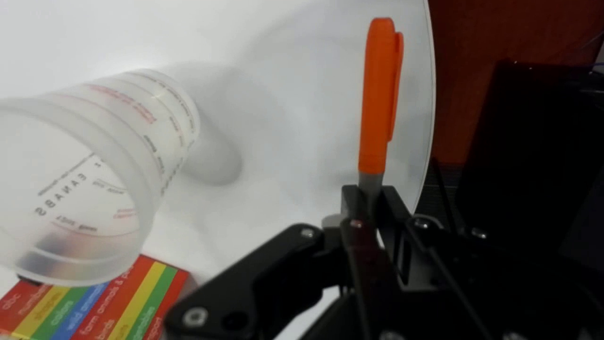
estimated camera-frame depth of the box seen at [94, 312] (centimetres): 25.2
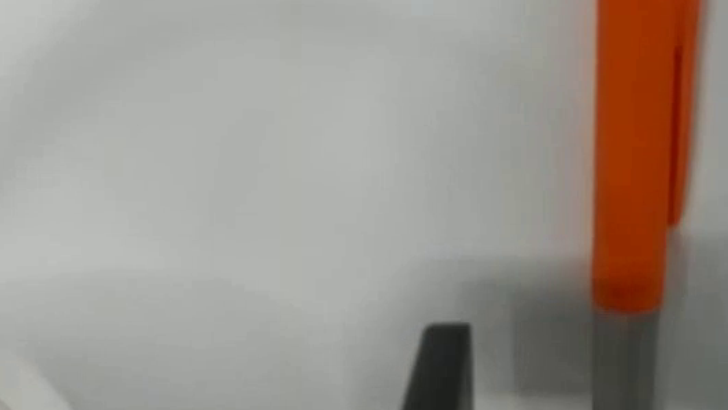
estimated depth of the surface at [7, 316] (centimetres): 19.4
